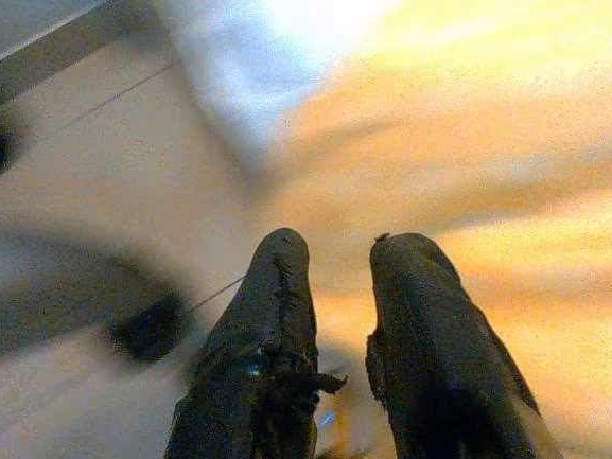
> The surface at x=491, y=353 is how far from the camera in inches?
2.5 in
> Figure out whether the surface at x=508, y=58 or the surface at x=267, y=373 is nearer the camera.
The surface at x=267, y=373
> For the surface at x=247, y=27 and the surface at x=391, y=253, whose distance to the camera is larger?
The surface at x=247, y=27
